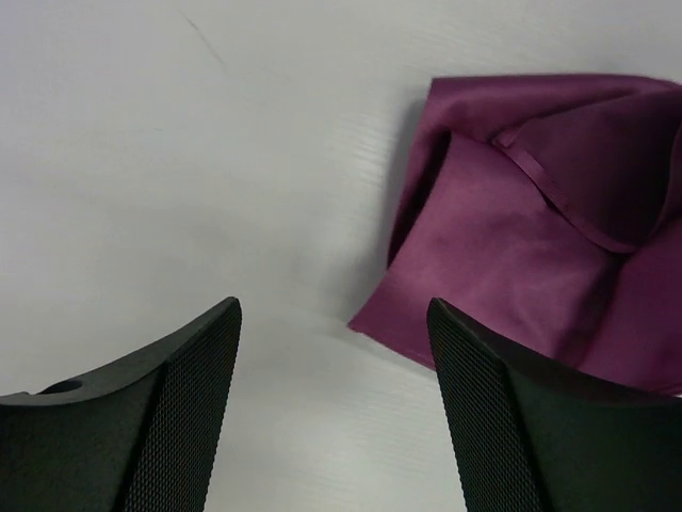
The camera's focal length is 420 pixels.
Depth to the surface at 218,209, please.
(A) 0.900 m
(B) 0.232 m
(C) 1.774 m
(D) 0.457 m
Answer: B
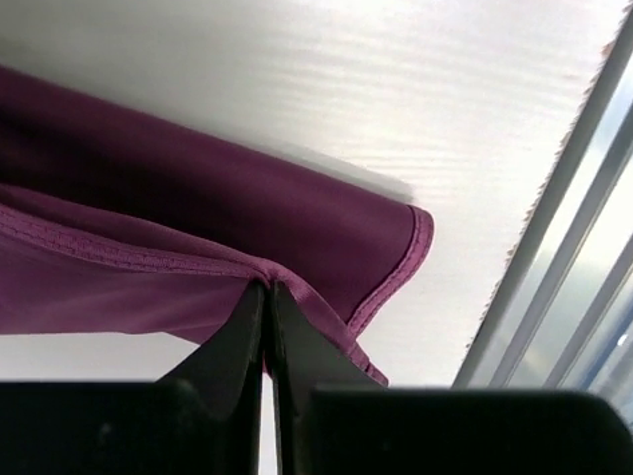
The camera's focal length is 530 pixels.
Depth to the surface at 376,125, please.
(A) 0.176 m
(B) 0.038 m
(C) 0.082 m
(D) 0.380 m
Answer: A
